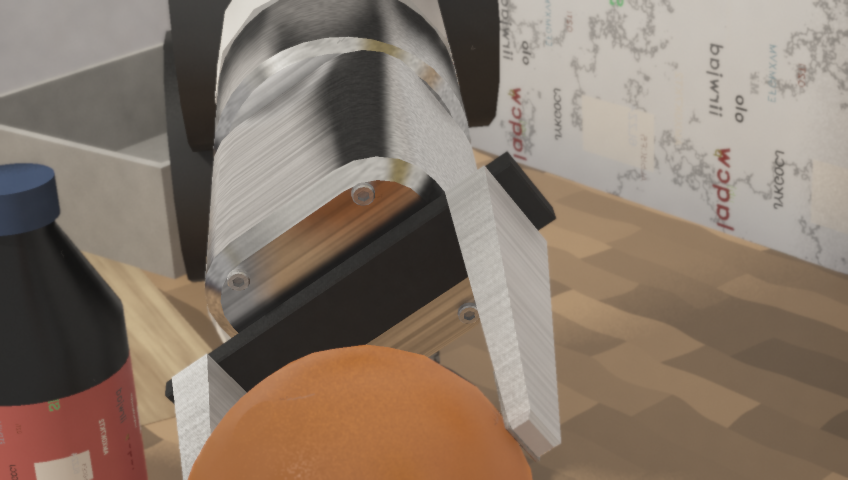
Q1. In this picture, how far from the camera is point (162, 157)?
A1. 0.980 m

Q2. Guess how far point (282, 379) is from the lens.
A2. 0.265 m

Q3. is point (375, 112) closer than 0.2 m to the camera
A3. No

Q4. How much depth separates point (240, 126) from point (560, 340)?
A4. 0.328 m

